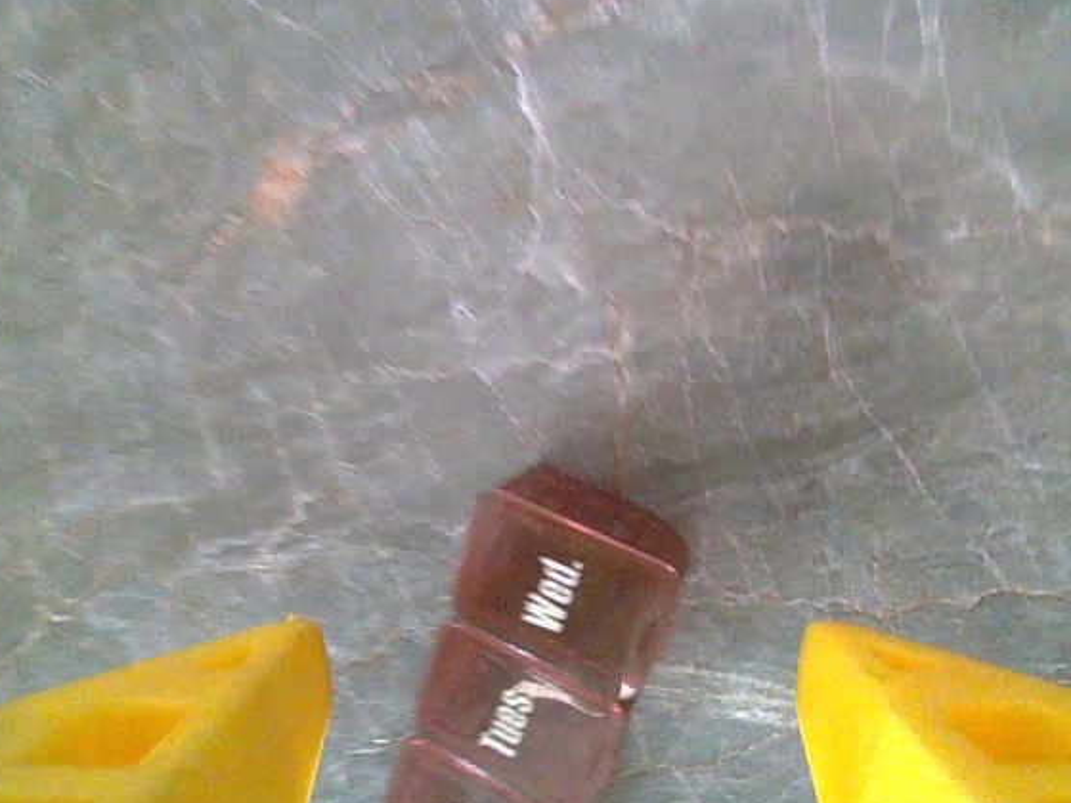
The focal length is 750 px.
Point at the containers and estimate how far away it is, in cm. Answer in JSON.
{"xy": [549, 673], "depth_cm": 13.6}
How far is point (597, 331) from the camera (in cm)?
14.6
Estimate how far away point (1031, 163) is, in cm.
11.7
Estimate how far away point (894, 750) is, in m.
0.07
